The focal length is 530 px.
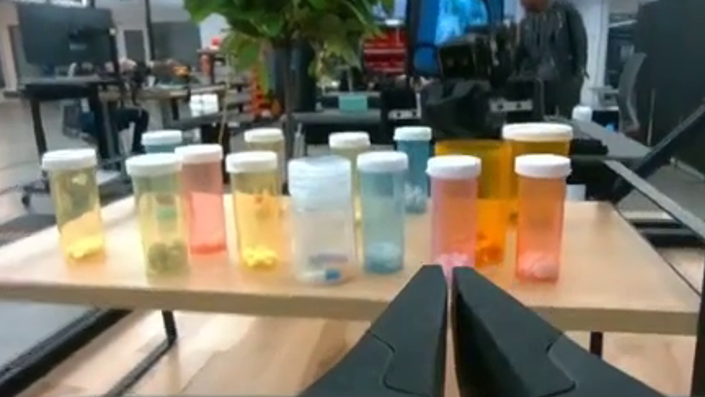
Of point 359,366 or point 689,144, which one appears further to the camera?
point 689,144

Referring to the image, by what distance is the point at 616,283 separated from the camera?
258 millimetres

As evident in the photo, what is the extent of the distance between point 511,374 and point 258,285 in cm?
23.0

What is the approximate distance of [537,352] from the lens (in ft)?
0.22

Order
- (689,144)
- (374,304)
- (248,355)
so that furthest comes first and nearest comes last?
(689,144) > (248,355) > (374,304)

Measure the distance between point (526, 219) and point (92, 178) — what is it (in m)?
0.25

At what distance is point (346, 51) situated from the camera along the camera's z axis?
67.2 centimetres

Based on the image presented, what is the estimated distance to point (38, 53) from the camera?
3586 millimetres

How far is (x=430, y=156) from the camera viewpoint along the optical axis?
40.1 cm

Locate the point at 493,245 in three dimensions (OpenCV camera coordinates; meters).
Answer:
(0.080, 0.027, 0.292)

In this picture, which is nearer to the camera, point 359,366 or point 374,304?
point 359,366

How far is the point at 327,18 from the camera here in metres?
0.65

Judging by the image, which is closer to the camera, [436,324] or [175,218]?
[436,324]

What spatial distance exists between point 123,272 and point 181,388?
24.8 cm

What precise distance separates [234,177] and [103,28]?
3.83m

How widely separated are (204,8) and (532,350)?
2.051 ft

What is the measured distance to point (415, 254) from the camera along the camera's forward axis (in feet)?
1.00

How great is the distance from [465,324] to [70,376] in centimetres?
56.9

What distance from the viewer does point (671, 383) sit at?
46.8cm

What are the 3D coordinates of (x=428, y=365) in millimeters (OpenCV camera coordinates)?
(9, 21, 65)

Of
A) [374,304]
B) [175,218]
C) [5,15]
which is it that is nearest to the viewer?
[374,304]

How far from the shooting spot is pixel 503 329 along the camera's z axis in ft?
0.24

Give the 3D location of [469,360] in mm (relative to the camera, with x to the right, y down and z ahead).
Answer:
(19, 26, 85)
